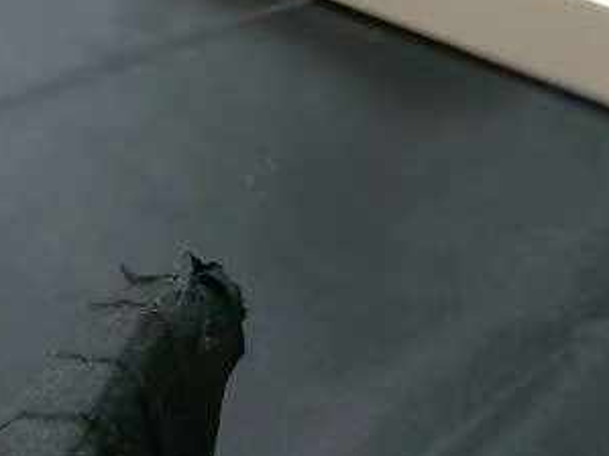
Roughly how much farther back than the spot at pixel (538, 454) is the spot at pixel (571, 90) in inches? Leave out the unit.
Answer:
4.1
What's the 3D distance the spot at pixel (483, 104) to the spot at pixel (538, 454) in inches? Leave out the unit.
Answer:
5.2
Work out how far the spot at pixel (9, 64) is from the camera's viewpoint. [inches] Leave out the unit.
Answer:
12.0
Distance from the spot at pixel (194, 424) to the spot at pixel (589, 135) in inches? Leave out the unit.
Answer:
6.9
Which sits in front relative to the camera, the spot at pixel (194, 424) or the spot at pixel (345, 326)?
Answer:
spot at pixel (194, 424)
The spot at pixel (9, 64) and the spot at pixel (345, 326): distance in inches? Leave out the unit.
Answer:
7.1
